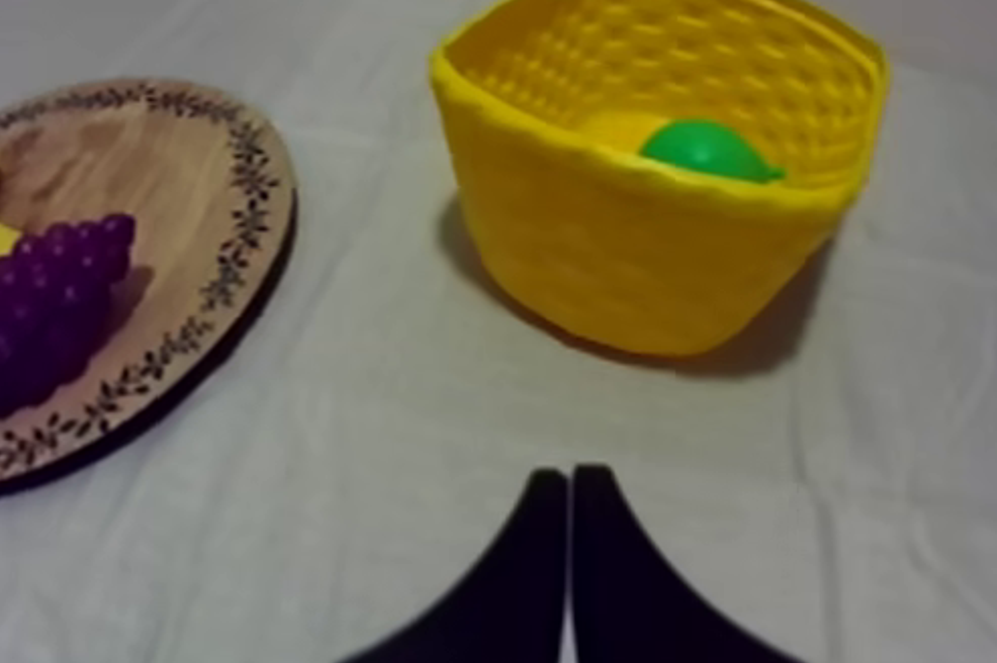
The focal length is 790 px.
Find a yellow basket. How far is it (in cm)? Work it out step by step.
Location: (627, 253)
Edge pixels: (431, 80), (842, 217)
Apparent size = sqrt((842 - 431)**2 + (217 - 80)**2) = 433 px
True size ~ 16.2 cm
Depth = focal length * true size / apparent size = 790 * 16.2 / 433 = 29.6 cm
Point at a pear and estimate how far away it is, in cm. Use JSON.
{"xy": [708, 150], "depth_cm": 38.2}
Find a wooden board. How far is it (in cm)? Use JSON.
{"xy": [142, 154], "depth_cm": 39.0}
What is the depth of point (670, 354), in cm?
34.6
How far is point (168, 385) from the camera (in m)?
0.28
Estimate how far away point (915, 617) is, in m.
0.28
